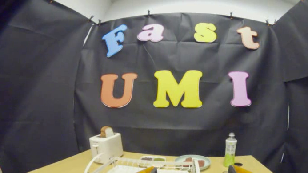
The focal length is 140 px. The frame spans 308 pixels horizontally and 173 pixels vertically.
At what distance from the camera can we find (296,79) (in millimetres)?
650

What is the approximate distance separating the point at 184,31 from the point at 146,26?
0.342 m

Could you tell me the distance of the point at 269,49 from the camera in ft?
2.951

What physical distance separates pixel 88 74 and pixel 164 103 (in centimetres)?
73.8

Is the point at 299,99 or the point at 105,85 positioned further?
the point at 105,85

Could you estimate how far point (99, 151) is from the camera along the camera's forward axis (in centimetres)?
63.8

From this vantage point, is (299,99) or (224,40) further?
(224,40)

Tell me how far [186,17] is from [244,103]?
39.39 inches

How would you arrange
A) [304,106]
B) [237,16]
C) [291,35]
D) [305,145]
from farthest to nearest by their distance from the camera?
[237,16]
[291,35]
[304,106]
[305,145]

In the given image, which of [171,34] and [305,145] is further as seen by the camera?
[171,34]

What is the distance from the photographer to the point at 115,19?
133.6cm

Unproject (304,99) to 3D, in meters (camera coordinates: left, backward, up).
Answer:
(-0.979, -0.551, -0.031)

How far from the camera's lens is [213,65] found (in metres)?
0.995

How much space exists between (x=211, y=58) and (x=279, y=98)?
64.3cm

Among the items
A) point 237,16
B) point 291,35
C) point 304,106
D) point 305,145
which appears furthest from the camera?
point 237,16

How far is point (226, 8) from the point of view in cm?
112.4

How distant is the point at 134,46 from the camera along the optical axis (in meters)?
1.164

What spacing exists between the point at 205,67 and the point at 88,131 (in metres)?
1.097

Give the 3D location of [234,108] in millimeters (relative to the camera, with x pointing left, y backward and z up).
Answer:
(-557, -871, -163)

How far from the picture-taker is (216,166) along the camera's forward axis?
58.6 cm

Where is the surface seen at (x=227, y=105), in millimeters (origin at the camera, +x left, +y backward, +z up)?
(-505, -887, -140)

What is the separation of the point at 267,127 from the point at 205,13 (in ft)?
4.157

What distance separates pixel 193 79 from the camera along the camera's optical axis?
1.002 metres
